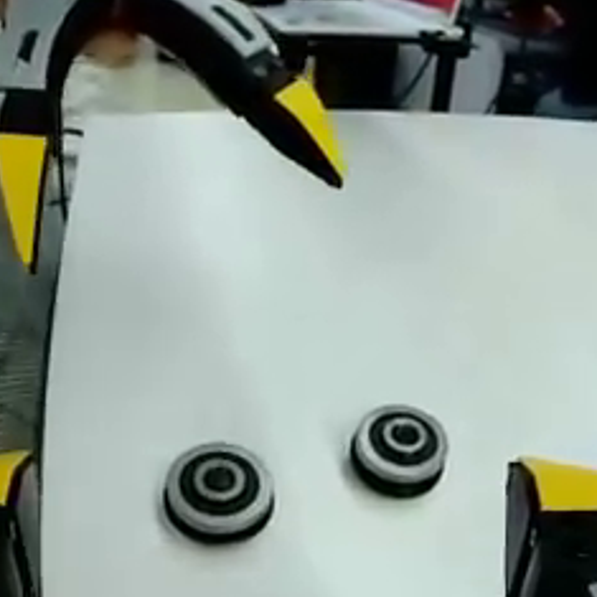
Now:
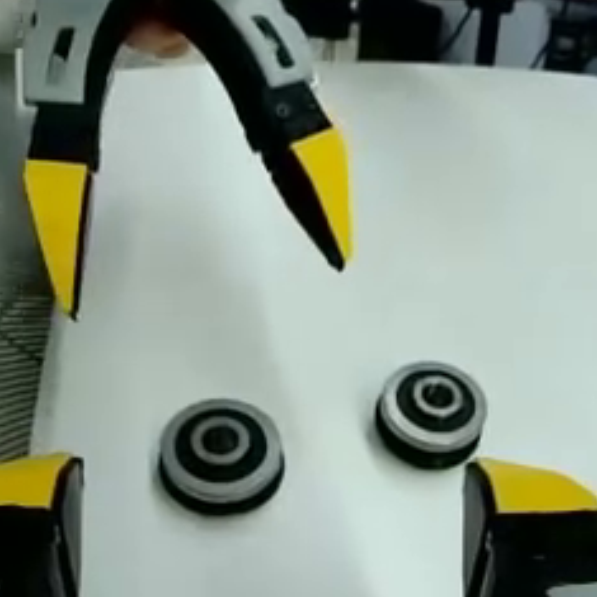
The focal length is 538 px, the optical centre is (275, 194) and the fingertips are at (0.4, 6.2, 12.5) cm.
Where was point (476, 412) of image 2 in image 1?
[439, 448]
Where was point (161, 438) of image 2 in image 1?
[165, 477]
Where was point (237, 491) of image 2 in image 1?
[235, 523]
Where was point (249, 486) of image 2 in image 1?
[245, 518]
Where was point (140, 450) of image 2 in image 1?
[143, 487]
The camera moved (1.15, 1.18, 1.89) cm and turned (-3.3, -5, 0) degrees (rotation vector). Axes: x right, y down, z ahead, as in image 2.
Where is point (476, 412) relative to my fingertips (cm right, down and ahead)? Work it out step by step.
Match in image 1: (439, 448)
Lens distortion: too large to triangulate
Estimated depth ≈ 18.0 cm
Right of the camera ≈ 7.5 cm
Down from the camera ≈ 8.2 cm
Offset = (right, down, depth) - fingertips = (7.5, 8.2, 18.0) - (0.4, 6.2, 12.5) = (7.1, 2.0, 5.5) cm
Between the fingers? no
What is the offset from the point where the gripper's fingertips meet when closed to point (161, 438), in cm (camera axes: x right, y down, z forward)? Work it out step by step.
Match in image 1: (165, 477)
Lens distortion: too large to triangulate
Estimated depth ≈ 17.0 cm
Right of the camera ≈ -4.0 cm
Down from the camera ≈ 8.4 cm
Offset = (right, down, depth) - fingertips = (-4.0, 8.4, 17.0) - (0.4, 6.2, 12.5) = (-4.4, 2.2, 4.5) cm
Between the fingers? no
